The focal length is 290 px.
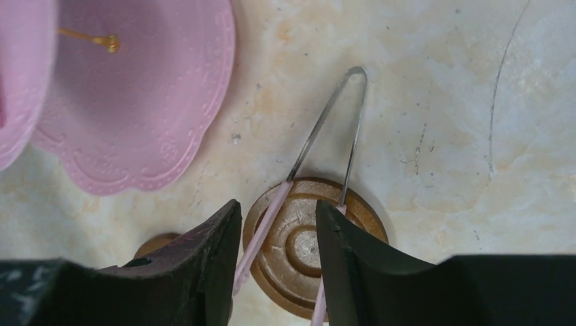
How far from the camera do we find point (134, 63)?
0.245 meters

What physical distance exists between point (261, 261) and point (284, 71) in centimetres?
14.4

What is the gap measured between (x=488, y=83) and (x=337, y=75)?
8.6 centimetres

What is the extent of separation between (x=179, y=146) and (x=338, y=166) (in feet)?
0.414

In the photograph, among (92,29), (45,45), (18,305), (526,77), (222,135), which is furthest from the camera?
(92,29)

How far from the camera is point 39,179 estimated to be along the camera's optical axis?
0.329 metres

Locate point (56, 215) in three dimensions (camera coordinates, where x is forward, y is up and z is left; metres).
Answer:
(0.330, -0.058, 0.263)

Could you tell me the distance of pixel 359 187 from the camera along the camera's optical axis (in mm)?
201

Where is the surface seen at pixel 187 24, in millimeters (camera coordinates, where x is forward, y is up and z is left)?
(220, 106, 76)

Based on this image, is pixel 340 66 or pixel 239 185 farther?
pixel 239 185

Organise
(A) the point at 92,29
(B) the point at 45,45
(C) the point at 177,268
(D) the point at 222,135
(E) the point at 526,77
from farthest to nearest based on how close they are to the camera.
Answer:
(A) the point at 92,29 → (D) the point at 222,135 → (E) the point at 526,77 → (B) the point at 45,45 → (C) the point at 177,268

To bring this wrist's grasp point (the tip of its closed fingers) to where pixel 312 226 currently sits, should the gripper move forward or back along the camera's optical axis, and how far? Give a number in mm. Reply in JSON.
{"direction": "forward", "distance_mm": 64}

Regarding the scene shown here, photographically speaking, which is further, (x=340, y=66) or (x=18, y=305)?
(x=340, y=66)

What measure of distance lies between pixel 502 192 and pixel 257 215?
0.525ft

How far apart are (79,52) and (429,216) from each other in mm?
318

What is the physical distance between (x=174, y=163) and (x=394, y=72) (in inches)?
6.82

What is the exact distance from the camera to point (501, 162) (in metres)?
0.169

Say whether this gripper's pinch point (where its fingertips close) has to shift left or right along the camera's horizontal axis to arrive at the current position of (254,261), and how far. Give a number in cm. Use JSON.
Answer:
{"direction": "left", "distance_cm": 2.3}

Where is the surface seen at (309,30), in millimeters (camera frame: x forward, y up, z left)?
(193, 89, -14)

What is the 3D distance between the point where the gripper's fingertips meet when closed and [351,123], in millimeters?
81

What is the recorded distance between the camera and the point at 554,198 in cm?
16.3

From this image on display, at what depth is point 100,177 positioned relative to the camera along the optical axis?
0.878 ft

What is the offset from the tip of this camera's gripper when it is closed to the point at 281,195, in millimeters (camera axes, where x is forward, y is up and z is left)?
(60, -1, 1)

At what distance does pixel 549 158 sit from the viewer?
0.160 meters

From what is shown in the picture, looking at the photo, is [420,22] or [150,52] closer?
[420,22]

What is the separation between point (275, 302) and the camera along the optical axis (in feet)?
0.757

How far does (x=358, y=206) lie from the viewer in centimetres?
19.4
